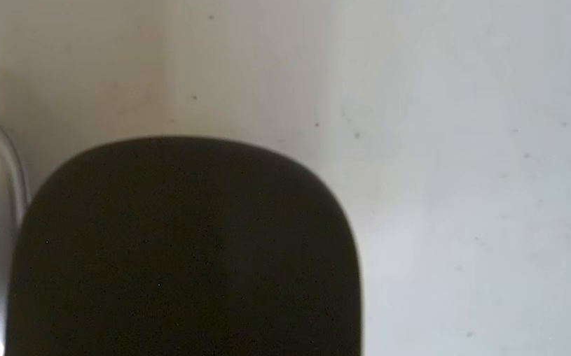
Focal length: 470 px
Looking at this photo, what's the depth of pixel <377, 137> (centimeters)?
12.0 cm

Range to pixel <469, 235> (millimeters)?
135 mm

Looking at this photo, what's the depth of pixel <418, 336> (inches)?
5.7 in

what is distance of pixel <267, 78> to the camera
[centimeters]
10.9 cm

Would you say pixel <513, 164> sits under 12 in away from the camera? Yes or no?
yes

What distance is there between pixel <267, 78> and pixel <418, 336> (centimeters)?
8.1 cm

